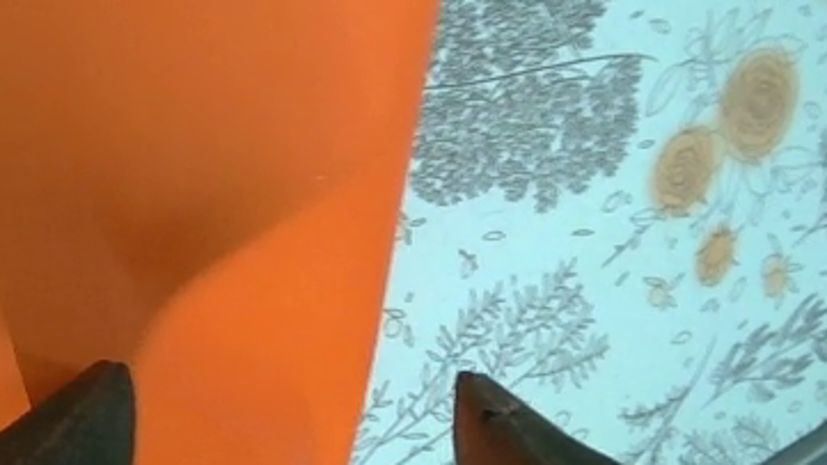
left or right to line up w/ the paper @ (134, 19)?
Left.
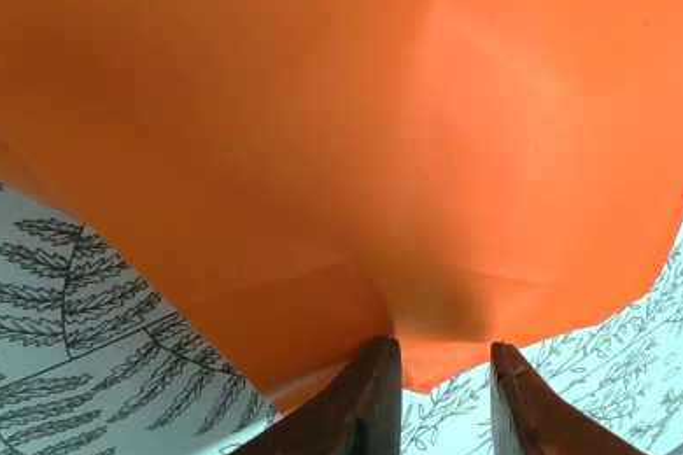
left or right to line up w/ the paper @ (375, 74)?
Left.
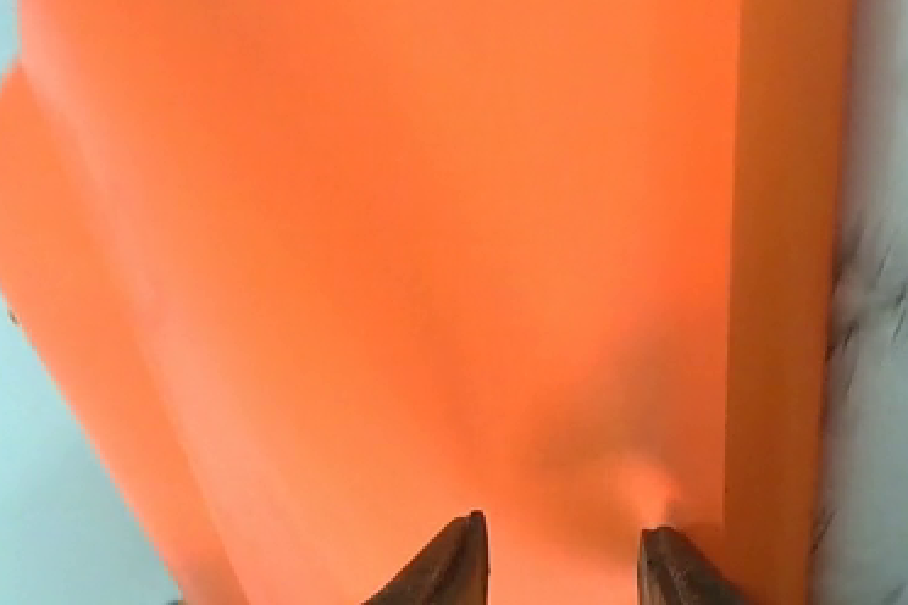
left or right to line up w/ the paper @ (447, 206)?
Left.
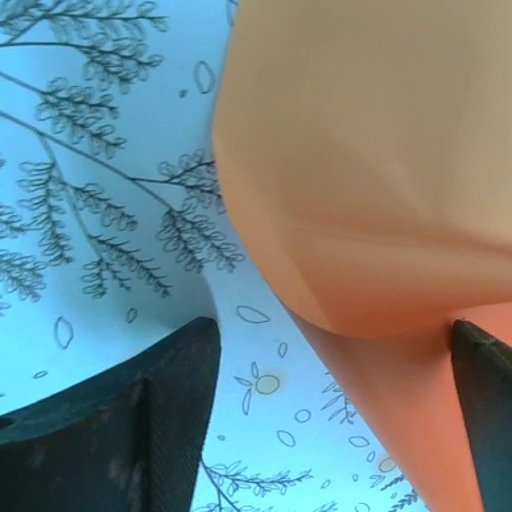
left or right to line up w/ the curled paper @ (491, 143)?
Right.
